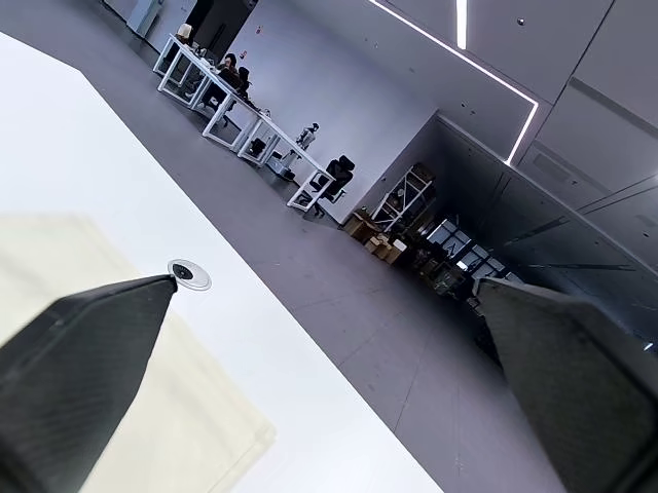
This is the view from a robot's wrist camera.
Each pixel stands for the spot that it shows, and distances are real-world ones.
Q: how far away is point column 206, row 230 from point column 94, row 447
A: They're about 50.5cm apart.
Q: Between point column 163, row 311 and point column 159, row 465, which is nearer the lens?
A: That would be point column 163, row 311.
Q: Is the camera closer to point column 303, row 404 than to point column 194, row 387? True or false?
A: false
